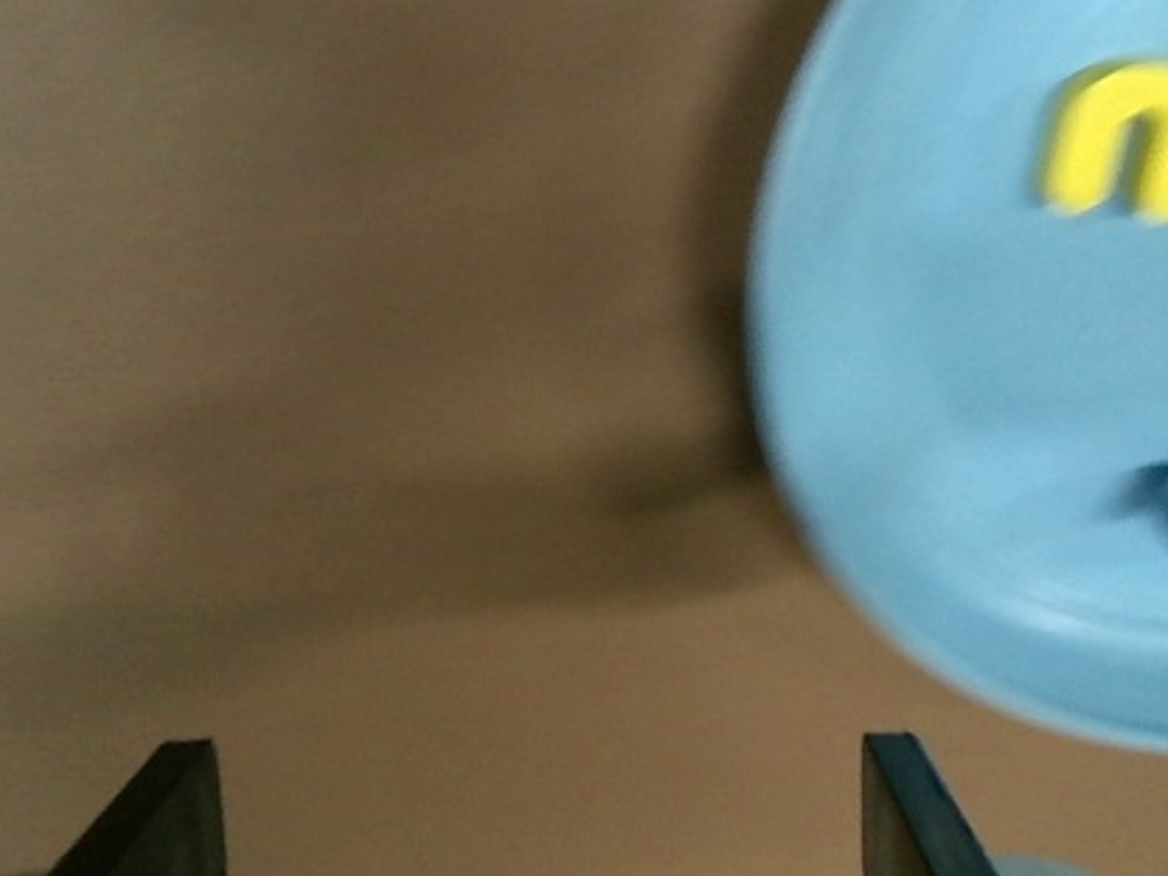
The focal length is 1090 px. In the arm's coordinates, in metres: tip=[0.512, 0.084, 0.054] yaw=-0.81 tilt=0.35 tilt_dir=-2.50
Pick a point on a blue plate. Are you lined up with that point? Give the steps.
Blue plate: at (947, 408)
Spot straight below the gripper: (569, 529)
Offset right in the image ~ 0.069 m
Offset up in the image ~ 0.031 m
Image right, in the arm's axes = (cos(yaw), sin(yaw)) = (cos(-0.81), sin(-0.81)) = (0.689, -0.724)
Image up, in the arm's axes = (-sin(yaw), cos(yaw)) = (0.724, 0.689)
Move = offset right * image right + offset up * image up = 0.069 * (0.689, -0.724) + 0.031 * (0.724, 0.689) = (0.070, -0.029) m
Target = tip + move = (0.512, 0.084) + (0.070, -0.029) = (0.582, 0.055) m
Distance to move = sqrt(0.070**2 + (-0.029)**2) = 0.076 m
Lined up (within 0.02 m)? 0.076 >= 0.02, so no
